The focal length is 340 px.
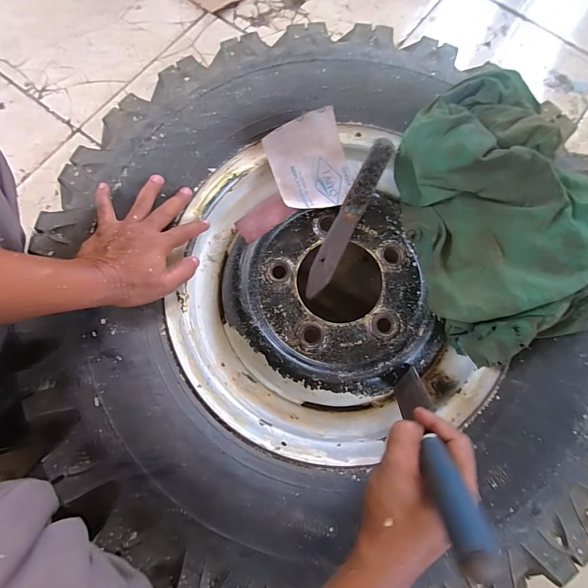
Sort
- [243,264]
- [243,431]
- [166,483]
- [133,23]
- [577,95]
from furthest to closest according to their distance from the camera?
[133,23], [577,95], [243,264], [243,431], [166,483]

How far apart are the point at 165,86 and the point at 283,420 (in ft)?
1.60

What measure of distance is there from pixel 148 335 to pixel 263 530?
0.24 m

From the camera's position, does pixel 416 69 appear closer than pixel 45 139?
Yes

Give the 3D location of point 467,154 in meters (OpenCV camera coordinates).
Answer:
(0.196, -0.157, 0.374)

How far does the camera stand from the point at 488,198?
39.9 cm

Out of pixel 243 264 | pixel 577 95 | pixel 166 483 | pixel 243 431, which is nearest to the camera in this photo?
pixel 166 483

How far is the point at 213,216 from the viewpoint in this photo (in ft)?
1.56

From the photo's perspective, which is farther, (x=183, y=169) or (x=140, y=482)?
(x=183, y=169)

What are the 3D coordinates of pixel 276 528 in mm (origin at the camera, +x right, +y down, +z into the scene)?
(-17, 233, 334)

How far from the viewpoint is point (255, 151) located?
0.48m

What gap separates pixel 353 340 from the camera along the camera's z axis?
43.2 cm

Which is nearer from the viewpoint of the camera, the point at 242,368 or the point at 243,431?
the point at 243,431

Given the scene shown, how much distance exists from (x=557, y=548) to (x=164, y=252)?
0.53 metres

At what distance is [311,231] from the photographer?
0.47 meters

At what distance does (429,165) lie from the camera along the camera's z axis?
15.95 inches

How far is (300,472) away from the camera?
36.8cm

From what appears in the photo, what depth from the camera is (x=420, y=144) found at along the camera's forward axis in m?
0.41

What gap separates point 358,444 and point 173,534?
210mm

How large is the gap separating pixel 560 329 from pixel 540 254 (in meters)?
0.09

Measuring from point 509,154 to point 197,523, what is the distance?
504 mm

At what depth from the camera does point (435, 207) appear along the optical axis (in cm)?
43.7

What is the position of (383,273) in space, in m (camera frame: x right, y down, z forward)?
(0.121, -0.027, 0.451)
